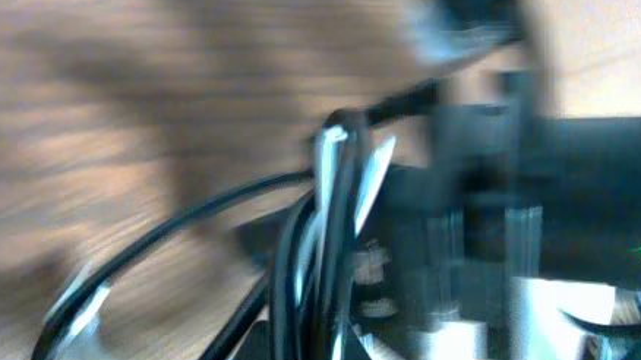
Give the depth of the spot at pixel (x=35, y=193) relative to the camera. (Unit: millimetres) 159 mm
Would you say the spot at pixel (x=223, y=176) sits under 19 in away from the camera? yes
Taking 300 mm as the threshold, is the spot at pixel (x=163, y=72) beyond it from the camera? no
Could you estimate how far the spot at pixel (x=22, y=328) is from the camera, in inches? 6 in
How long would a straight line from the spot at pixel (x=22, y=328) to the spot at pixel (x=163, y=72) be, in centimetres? 12 cm
